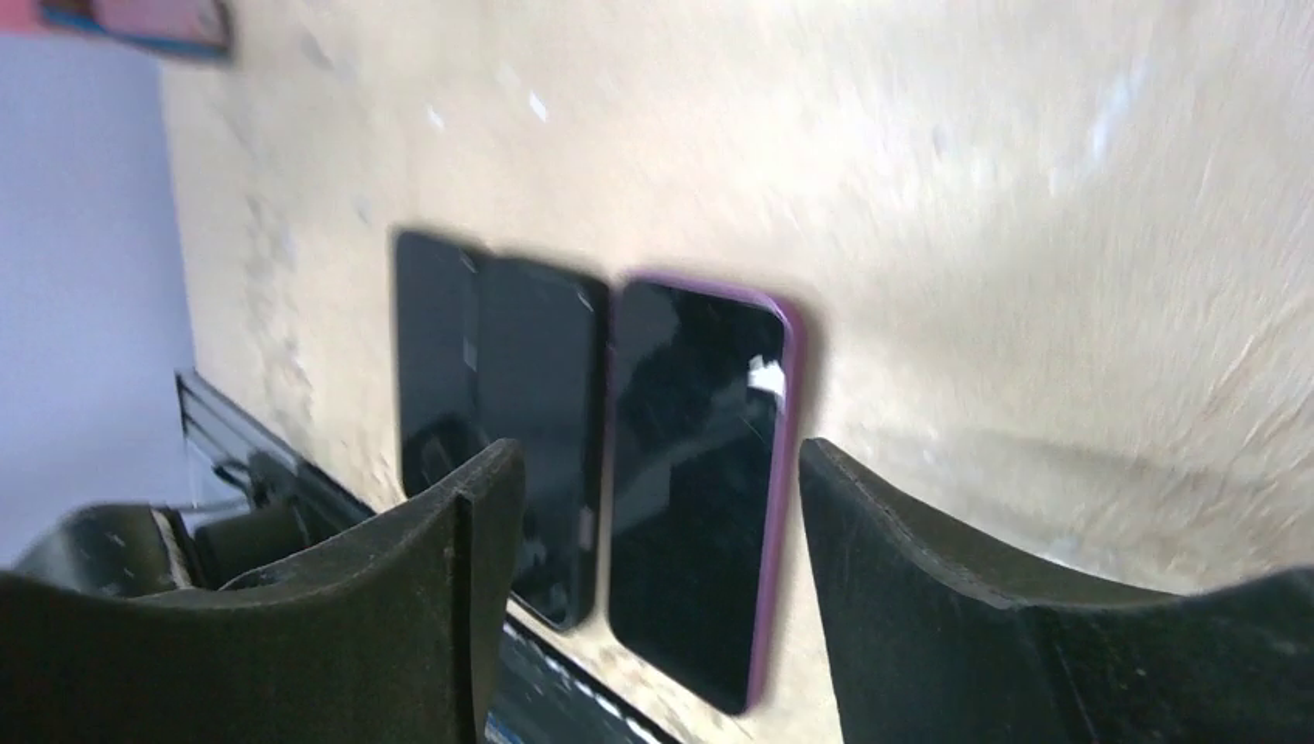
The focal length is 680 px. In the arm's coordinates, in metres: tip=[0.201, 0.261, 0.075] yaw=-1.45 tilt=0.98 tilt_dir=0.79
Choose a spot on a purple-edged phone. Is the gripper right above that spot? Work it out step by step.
Purple-edged phone: at (704, 337)
Where the gripper would land: (806, 407)
Error right in the image ≈ -0.034 m
Error up in the image ≈ 0.018 m
Image right, in the arm's axes = (cos(yaw), sin(yaw)) = (cos(-1.45), sin(-1.45)) = (0.121, -0.993)
Image up, in the arm's axes = (-sin(yaw), cos(yaw)) = (0.993, 0.121)
Move = error right · image right + error up · image up = -0.034 · (0.121, -0.993) + 0.018 · (0.993, 0.121) = (0.014, 0.036) m
New position = tip + move = (0.201, 0.261) + (0.014, 0.036) = (0.215, 0.297) m
Length of the move = √(0.014² + 0.036²) = 0.039 m
Lined up (within 0.02 m)? 0.039 ≥ 0.02, so no
